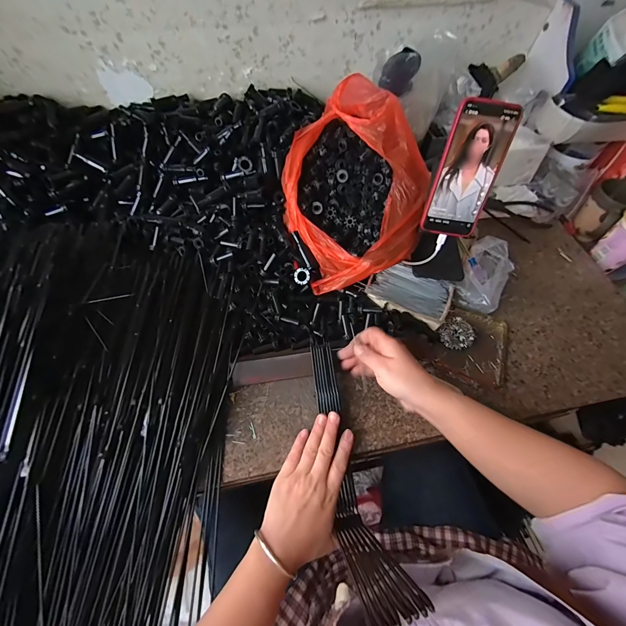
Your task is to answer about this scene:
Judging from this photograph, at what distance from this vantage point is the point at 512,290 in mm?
530

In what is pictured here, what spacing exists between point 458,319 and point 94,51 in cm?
74.2

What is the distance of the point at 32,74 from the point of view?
507 millimetres

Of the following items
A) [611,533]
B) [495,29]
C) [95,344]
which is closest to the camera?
[611,533]

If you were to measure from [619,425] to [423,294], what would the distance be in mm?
1225

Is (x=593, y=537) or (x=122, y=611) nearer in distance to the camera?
(x=593, y=537)

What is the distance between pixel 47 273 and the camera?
0.37 meters

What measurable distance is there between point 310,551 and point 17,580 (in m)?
0.28

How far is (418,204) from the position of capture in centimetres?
45.4

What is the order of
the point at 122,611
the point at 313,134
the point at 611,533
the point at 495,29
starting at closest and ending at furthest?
the point at 611,533 < the point at 122,611 < the point at 313,134 < the point at 495,29

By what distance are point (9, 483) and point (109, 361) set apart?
0.468 ft

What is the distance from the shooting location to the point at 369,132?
1.368ft

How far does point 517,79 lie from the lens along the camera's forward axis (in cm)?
59.2

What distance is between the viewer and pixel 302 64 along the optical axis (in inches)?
22.73

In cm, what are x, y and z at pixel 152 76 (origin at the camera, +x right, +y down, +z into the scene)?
(-28.9, -42.8, 54.4)

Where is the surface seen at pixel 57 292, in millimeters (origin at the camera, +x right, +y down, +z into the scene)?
(-320, -25, 377)

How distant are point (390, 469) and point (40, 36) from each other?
0.92 metres

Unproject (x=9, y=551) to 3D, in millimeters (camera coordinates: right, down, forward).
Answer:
(-290, 227, 287)

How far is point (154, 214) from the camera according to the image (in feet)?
1.65

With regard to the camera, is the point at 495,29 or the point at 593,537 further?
the point at 495,29

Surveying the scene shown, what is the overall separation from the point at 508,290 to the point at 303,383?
1.301 ft

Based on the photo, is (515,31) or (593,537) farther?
(515,31)

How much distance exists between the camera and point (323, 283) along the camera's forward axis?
1.525 ft
